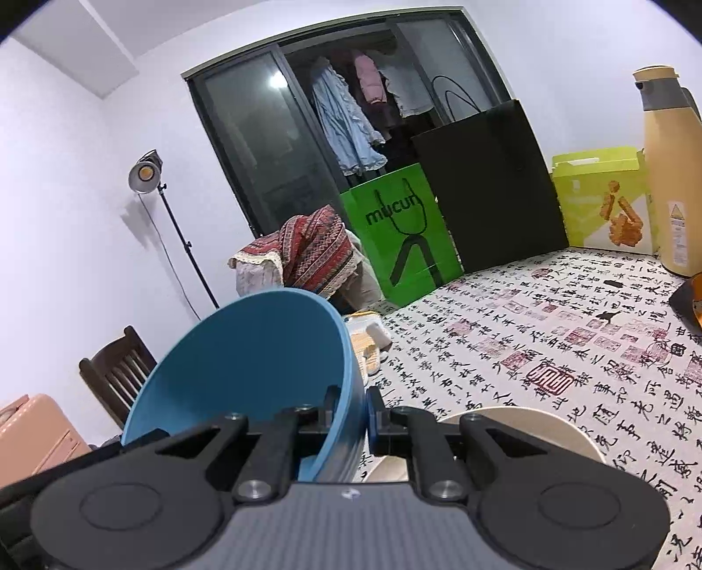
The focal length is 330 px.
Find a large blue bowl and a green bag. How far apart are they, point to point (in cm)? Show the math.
Large blue bowl: at (271, 351), depth: about 19.0 cm
Green bag: at (393, 212), depth: about 65.6 cm
Offset in the image plane: about 27.3 cm
Depth offset = 65.6 - 19.0 = 46.6 cm
Straight-line distance = sqrt(offset in the image plane^2 + depth offset^2) = sqrt(27.3^2 + 46.6^2) = 54.0 cm
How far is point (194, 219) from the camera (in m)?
1.772
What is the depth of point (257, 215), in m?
2.012
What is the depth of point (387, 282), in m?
0.710
